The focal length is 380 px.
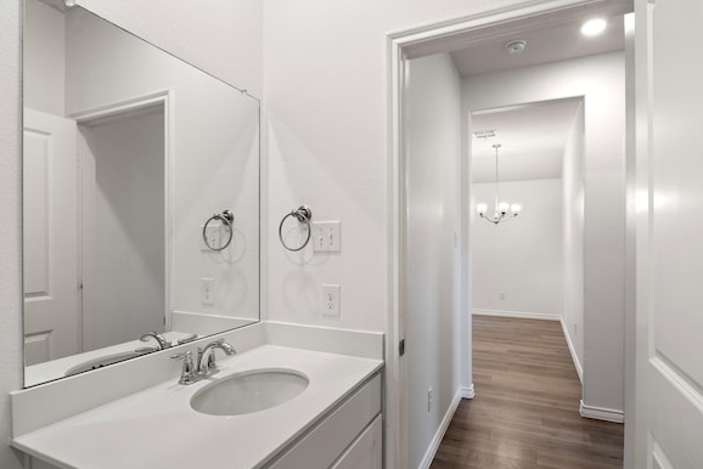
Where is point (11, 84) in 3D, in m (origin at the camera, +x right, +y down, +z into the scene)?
(-0.77, -0.34, 0.86)

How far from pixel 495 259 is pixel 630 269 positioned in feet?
17.6

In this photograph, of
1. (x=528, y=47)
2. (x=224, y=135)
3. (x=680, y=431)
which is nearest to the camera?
(x=680, y=431)

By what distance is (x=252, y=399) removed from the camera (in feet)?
4.25

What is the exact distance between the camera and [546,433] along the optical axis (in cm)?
254

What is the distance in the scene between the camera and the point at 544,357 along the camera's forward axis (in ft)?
13.9

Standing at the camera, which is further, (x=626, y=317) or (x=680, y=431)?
(x=626, y=317)

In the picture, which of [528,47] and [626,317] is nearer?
[626,317]

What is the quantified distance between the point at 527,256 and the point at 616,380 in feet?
13.1

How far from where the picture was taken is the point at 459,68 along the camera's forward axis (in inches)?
121

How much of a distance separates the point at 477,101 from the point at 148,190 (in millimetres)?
2771

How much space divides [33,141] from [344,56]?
1047 millimetres

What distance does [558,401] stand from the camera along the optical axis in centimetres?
306

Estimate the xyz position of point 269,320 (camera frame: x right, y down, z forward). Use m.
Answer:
(-0.35, 0.36, 1.61)

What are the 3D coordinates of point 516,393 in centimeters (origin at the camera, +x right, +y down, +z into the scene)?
(137, 133, 321)

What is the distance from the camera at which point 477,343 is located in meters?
4.88

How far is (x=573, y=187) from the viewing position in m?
4.37

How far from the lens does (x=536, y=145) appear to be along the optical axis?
4.95m

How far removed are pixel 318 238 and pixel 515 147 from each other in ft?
14.3

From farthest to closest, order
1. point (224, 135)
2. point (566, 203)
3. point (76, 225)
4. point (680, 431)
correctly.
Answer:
1. point (566, 203)
2. point (224, 135)
3. point (76, 225)
4. point (680, 431)

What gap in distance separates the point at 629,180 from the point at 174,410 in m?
1.83

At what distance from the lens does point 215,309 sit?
1439mm

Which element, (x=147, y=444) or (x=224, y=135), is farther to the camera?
(x=224, y=135)
